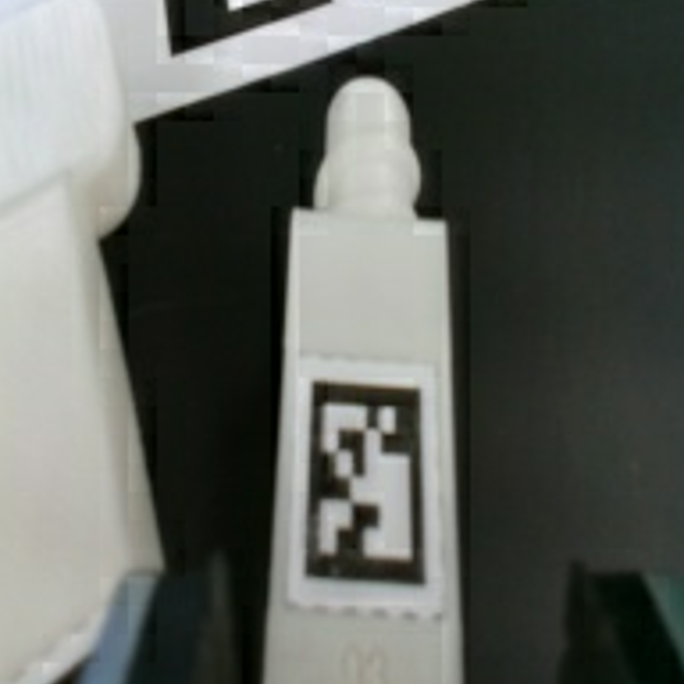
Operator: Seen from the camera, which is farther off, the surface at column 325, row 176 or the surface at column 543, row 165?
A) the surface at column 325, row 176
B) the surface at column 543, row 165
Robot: B
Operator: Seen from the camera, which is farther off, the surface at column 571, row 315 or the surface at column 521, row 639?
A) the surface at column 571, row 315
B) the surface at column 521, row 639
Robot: A
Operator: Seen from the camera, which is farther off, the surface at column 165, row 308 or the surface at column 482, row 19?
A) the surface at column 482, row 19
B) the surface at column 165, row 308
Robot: A
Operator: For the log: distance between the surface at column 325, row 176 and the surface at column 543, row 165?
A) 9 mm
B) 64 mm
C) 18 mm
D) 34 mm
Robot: B
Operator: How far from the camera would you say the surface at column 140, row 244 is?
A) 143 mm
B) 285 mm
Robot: A
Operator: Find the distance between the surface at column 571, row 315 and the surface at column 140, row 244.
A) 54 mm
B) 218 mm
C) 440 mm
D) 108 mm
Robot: D
